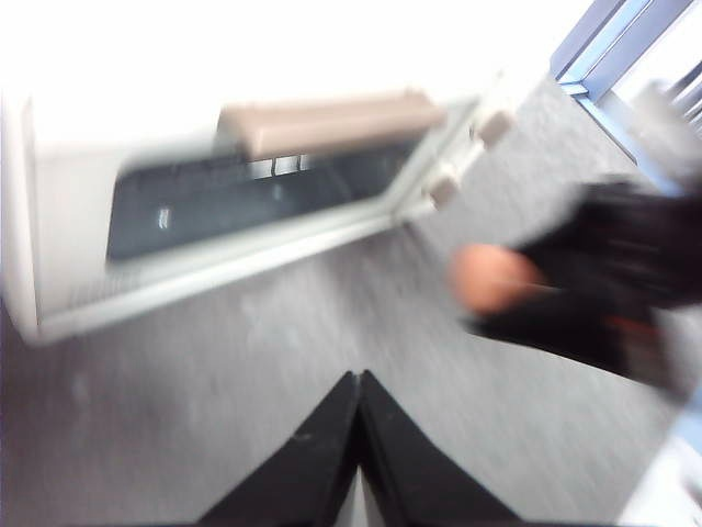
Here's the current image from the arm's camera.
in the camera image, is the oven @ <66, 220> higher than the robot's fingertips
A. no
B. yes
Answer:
B
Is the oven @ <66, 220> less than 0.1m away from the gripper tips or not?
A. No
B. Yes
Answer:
A
